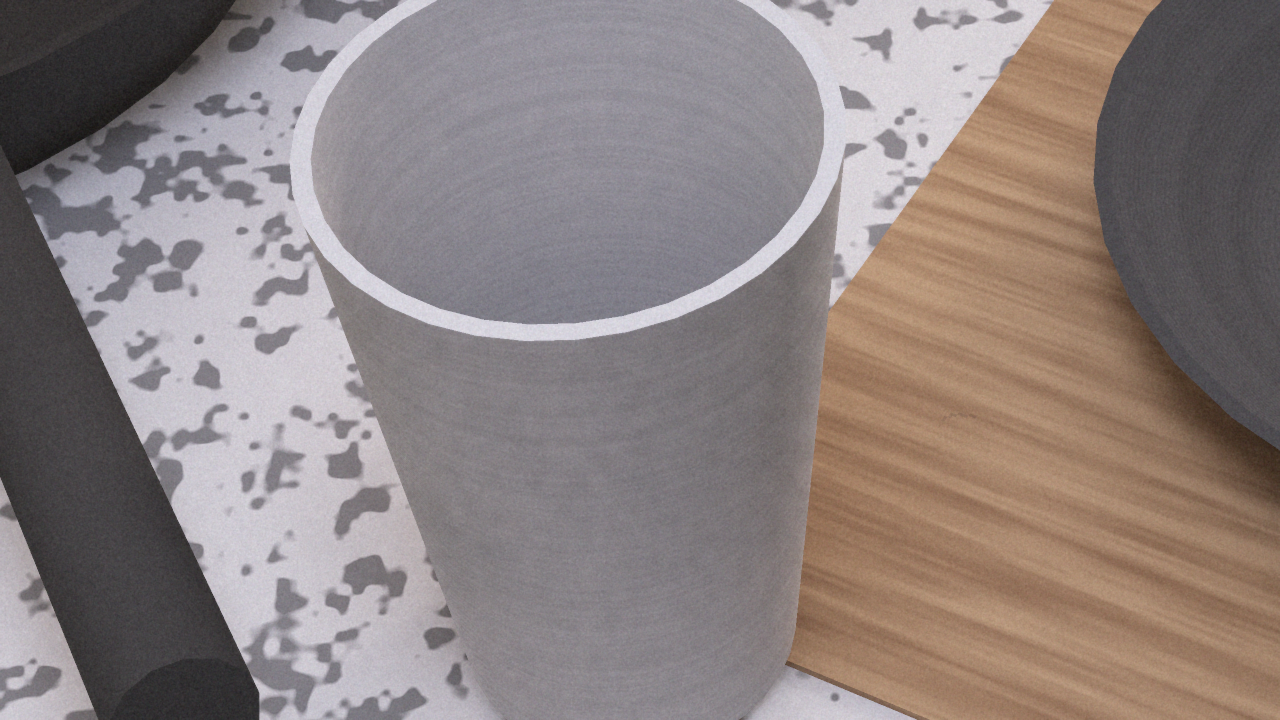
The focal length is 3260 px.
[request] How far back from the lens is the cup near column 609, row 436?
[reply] Depth: 45.2 centimetres.
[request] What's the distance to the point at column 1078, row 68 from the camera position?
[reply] It's about 62.4 centimetres away.
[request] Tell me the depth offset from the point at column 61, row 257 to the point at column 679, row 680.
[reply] My estimate is -10.5 centimetres.
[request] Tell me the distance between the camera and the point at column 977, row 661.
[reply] About 53.1 centimetres from the camera.
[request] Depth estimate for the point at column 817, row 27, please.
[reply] Roughly 63.9 centimetres.
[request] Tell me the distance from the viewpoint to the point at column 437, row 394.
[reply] About 45.2 centimetres from the camera.
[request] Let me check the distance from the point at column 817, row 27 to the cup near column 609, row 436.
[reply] Best guess: 20.6 centimetres.
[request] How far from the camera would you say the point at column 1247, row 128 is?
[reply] Close to 59.3 centimetres.
